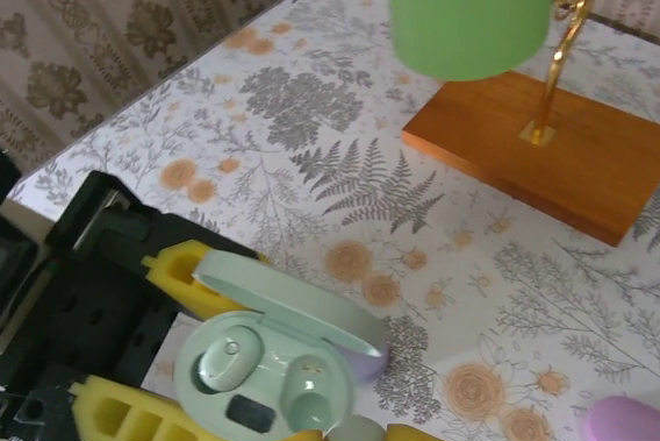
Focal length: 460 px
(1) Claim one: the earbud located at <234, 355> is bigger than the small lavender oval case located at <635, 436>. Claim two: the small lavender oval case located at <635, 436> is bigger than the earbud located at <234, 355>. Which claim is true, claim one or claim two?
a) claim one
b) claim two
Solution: b)
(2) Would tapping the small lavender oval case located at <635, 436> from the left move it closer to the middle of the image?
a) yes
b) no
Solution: b)
